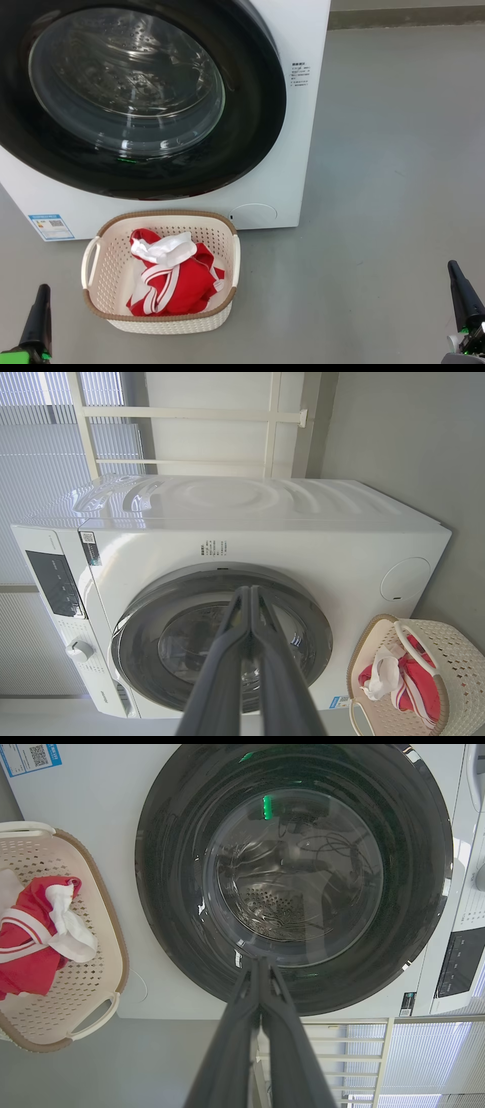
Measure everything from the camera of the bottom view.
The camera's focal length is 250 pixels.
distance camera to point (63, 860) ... 394 mm
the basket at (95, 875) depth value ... 423 mm
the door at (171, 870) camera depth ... 376 mm
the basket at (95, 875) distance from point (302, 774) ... 358 mm
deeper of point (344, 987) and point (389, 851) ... point (344, 987)
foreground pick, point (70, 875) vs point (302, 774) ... point (302, 774)
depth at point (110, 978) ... 466 mm
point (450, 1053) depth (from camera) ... 1316 mm
